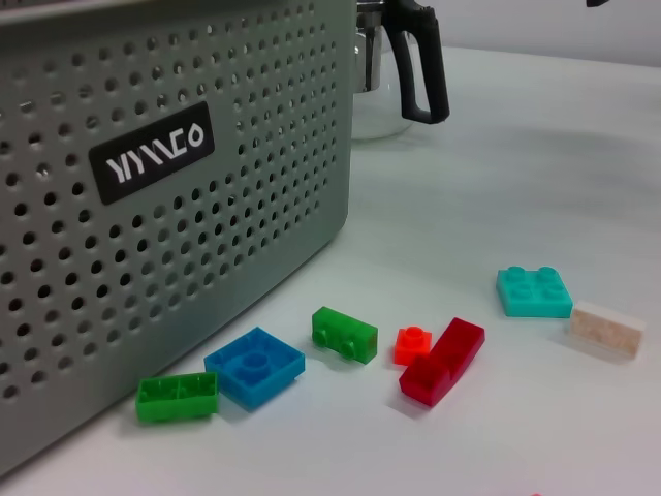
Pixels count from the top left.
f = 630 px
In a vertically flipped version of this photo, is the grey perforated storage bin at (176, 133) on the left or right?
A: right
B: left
B
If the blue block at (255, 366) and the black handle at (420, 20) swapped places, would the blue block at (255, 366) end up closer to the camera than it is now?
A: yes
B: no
B
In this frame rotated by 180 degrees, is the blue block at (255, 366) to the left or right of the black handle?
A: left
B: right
B
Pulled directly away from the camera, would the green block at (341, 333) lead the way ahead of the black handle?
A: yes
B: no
B
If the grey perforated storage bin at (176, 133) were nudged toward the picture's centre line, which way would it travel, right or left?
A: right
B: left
A
